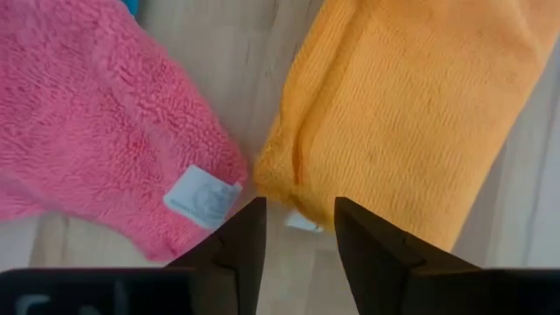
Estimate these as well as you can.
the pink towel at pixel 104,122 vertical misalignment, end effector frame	2.9 cm up
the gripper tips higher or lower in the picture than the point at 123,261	higher
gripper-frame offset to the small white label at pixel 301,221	0.1 cm to the right, 2.4 cm down, 2.8 cm forward
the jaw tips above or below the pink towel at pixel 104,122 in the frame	below
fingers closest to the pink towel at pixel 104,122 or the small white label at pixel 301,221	small white label
